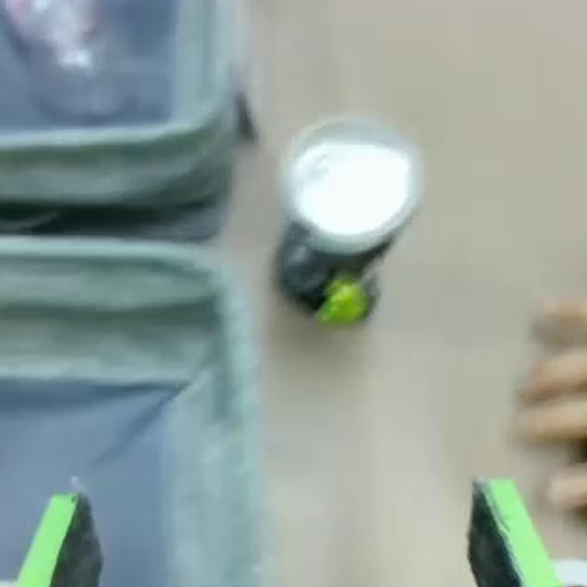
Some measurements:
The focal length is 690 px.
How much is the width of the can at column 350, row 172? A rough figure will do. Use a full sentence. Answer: The can at column 350, row 172 is approximately 47 millimetres in width.
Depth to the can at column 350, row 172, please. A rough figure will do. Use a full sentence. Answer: Measured from the camera, the can at column 350, row 172 is 264 millimetres away.
